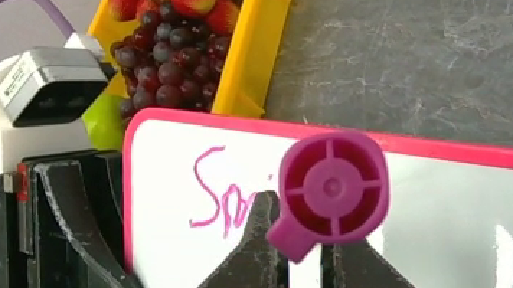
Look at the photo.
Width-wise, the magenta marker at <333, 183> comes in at 1.9 cm.
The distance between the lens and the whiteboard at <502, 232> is 16.6 cm.
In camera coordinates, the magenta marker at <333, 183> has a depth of 9.5 cm.
